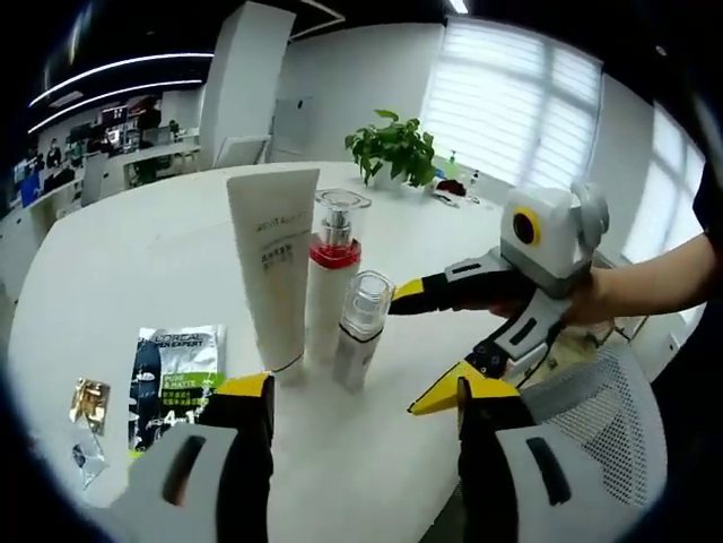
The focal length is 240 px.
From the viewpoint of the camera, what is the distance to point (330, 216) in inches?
6.37

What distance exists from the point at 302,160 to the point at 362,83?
1.351 meters

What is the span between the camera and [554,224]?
0.114m

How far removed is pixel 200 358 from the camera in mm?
193

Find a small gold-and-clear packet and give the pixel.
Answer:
(87, 407)

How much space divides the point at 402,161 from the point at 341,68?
8.368 ft

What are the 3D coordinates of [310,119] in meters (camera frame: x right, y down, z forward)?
(-0.764, -2.030, 2.671)

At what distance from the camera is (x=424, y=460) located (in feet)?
0.529

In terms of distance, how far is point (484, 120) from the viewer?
1.727 m

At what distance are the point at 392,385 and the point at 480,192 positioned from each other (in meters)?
2.244

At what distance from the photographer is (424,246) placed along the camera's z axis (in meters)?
0.551

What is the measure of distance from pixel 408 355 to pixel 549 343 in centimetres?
17.4

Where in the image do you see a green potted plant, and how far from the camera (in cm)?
(392,147), 78.4 cm

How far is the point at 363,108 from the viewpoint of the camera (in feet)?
7.462

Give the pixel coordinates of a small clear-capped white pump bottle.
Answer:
[362, 328]

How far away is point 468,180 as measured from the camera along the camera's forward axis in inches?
58.80

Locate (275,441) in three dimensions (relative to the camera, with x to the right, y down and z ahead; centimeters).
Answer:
(-7.8, 14.5, 15.3)

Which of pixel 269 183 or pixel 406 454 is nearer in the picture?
pixel 269 183

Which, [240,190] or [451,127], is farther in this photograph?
[451,127]

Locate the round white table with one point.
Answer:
[136,249]

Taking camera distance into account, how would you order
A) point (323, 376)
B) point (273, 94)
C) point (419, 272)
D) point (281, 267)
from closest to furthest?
point (281, 267) < point (323, 376) < point (419, 272) < point (273, 94)
